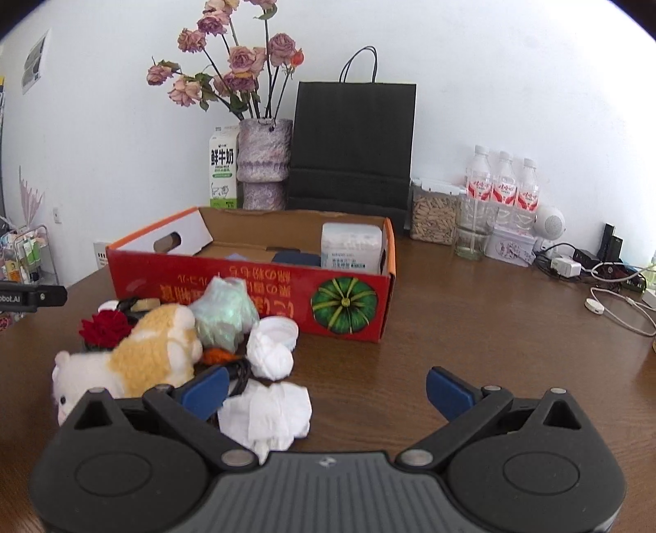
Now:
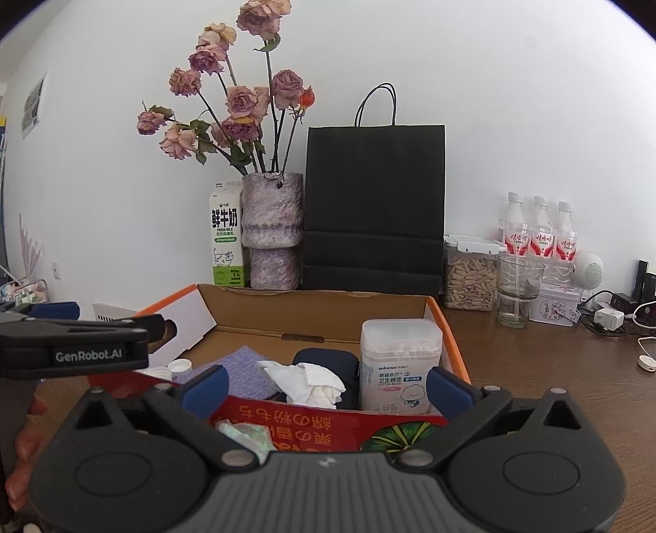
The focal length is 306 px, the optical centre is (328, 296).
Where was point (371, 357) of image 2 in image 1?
[326, 245]
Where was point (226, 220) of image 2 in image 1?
[224, 159]
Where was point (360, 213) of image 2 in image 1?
[339, 154]
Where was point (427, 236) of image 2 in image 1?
[395, 176]
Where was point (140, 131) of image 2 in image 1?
[149, 83]
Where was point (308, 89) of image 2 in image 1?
[299, 50]
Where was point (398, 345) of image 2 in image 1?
[347, 238]
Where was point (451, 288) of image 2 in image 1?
[415, 222]
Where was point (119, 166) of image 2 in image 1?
[124, 114]
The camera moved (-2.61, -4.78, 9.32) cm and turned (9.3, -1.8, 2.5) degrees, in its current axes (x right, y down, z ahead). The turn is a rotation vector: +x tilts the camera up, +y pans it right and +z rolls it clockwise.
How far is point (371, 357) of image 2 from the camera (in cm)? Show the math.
In image 1: (326, 245)
Lens distortion: small
Without the rotation = (326, 245) rotated by (-9.3, 1.8, -2.5) degrees = (334, 295)
Disparity in y = 295 - 357 = -62 px
Pixels from centre = 295 - 296 = -1 px
Depth = (focal length · move down - pixels from centre · move ahead) / disparity = (306 · (-4.78) - (-1) · 9.32) / (-62) = (-1462.68 - (-9.32)) / (-62) = -1453.36 / (-62) = 23.4 cm
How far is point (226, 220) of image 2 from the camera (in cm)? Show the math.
In image 1: (224, 159)
Lens distortion: too large to triangulate
Depth by eye ≈ 60.8 cm
